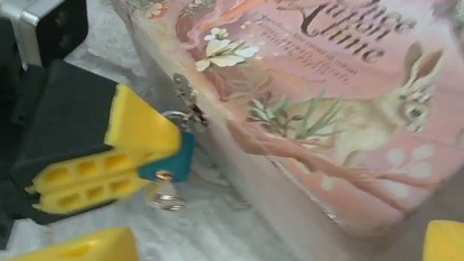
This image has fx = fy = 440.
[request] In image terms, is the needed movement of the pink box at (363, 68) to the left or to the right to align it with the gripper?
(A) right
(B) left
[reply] (B) left
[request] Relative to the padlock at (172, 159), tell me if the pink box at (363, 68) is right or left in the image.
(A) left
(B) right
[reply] (B) right
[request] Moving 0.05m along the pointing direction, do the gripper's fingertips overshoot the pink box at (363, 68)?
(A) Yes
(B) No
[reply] (B) No
